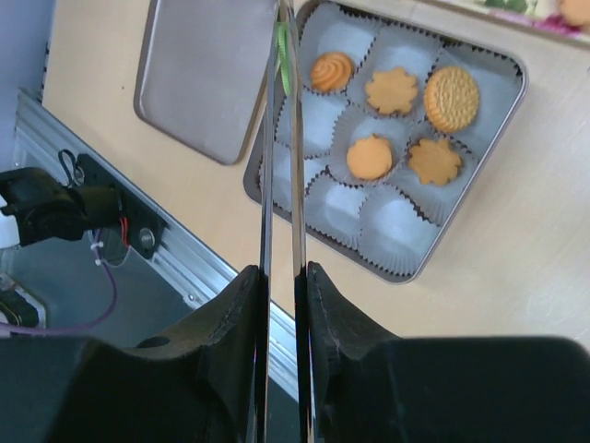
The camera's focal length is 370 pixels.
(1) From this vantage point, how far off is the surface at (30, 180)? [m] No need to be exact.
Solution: About 0.43 metres.
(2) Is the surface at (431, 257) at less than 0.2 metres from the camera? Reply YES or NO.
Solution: NO.
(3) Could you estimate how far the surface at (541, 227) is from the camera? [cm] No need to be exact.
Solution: About 28 centimetres.
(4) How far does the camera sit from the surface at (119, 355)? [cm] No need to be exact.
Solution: About 4 centimetres.
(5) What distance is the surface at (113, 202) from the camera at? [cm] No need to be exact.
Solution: About 52 centimetres.
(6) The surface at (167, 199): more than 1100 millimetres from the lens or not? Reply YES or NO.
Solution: NO.
